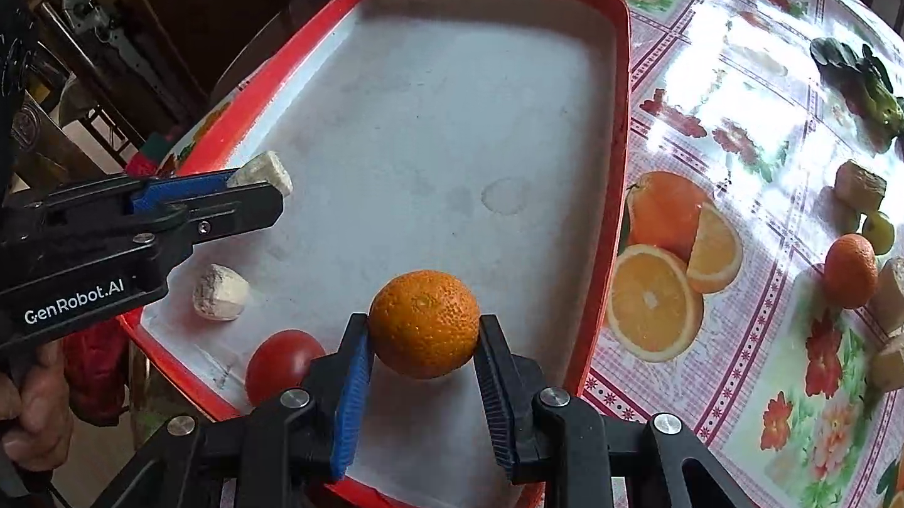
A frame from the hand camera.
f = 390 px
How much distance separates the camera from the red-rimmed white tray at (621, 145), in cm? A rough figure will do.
Maybe 14 cm.
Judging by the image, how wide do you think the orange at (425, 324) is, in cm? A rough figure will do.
Around 3 cm across.
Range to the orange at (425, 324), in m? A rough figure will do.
Approximately 0.10 m.
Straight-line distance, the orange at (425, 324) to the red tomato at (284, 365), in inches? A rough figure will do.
Estimated: 2 in.
